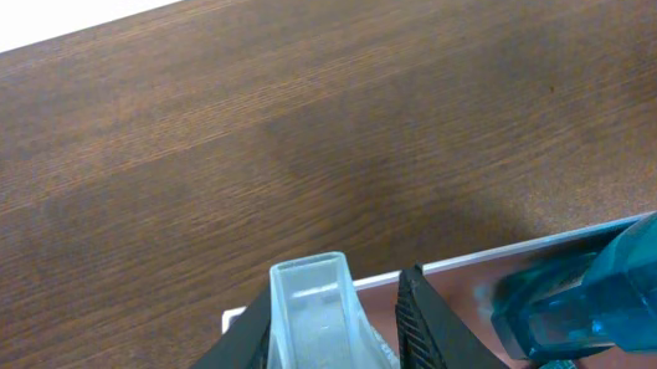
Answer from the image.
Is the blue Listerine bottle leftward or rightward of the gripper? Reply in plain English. Right, as far as I can tell.
